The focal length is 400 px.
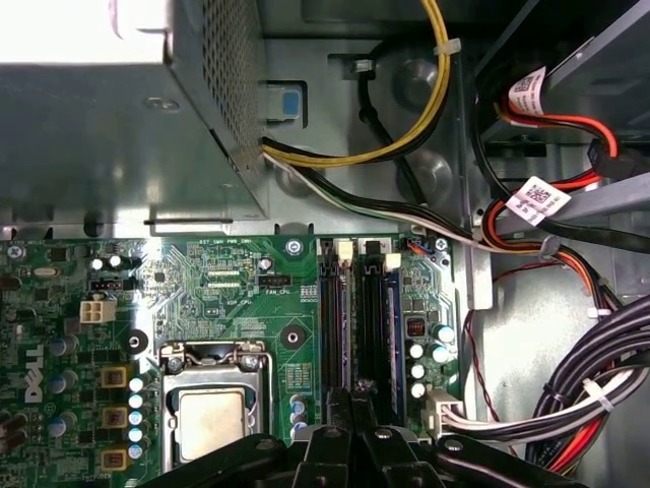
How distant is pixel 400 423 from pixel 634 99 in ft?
0.54

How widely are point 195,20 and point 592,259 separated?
181mm

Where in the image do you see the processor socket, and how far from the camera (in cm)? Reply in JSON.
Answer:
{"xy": [208, 412], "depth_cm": 18.4}

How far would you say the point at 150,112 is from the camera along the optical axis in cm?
7.3

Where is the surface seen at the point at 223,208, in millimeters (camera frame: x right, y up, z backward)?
(-43, 18, -174)

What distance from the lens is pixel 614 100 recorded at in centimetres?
16.0

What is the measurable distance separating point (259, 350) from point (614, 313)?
0.15 meters

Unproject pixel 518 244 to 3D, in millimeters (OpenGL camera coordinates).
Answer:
(88, 2, -181)

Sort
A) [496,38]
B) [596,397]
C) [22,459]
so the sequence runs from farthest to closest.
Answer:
[496,38] → [22,459] → [596,397]

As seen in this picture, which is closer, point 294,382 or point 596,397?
point 596,397

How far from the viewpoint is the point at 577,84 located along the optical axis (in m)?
0.15

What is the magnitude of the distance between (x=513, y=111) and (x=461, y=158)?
5.9 cm

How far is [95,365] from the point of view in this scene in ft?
0.62

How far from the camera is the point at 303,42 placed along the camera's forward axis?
21.8cm

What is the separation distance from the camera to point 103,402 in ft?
0.61

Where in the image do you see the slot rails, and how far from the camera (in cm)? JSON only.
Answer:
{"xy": [350, 316], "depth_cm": 19.0}

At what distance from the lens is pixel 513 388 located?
8.33 inches

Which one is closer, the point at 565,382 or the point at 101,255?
the point at 565,382

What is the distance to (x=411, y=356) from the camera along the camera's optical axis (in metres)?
0.18
